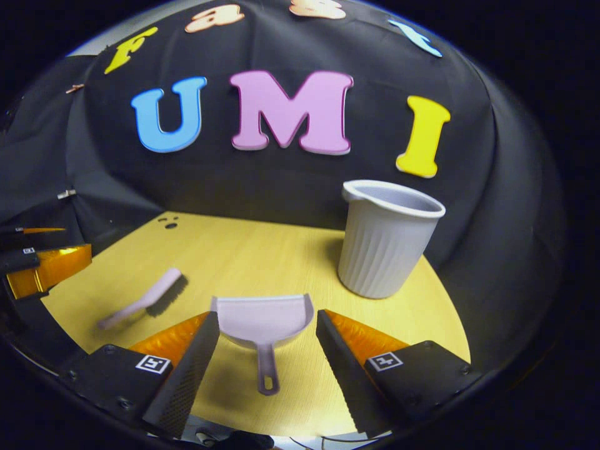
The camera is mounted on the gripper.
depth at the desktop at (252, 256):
59.1cm.
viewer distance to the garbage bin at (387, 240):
35.0cm.
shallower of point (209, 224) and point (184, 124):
Point (184, 124).
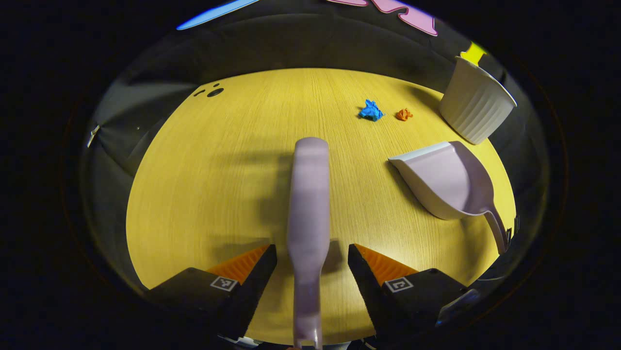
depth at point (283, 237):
15.9cm.
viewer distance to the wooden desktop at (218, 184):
18.8cm.
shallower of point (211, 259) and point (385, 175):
Point (211, 259).
